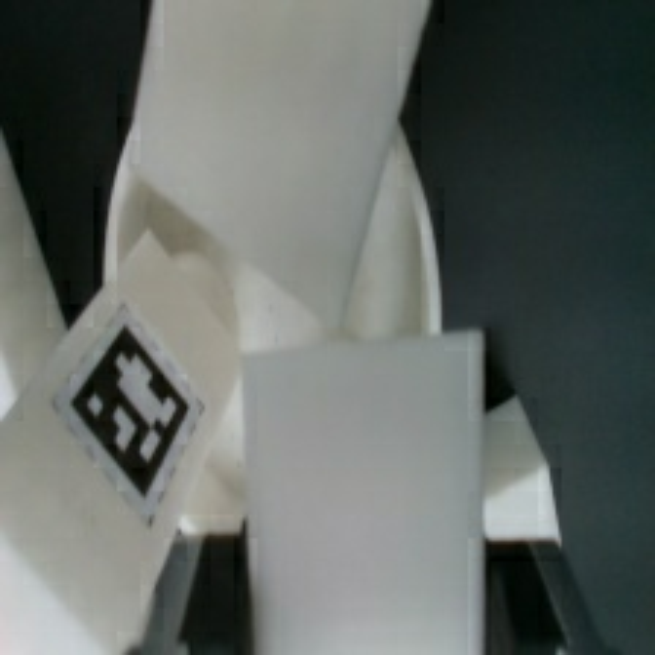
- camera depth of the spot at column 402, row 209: 14.6 centimeters
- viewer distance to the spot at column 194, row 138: 6.9 centimeters
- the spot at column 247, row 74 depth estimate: 6.6 centimeters
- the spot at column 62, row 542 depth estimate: 9.4 centimeters
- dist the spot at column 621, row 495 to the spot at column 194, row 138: 17.2 centimeters
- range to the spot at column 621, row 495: 17.2 centimeters
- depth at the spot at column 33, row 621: 9.3 centimeters
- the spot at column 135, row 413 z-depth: 11.2 centimeters
